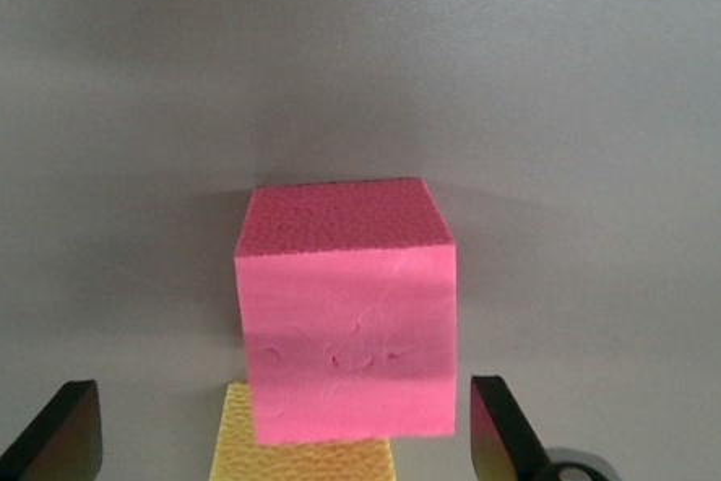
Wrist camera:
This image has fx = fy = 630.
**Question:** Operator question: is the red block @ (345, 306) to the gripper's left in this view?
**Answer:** no

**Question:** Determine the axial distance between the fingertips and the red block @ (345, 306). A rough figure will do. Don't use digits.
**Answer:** one centimetre

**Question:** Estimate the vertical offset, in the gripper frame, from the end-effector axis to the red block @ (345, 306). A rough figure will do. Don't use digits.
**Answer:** up: two centimetres

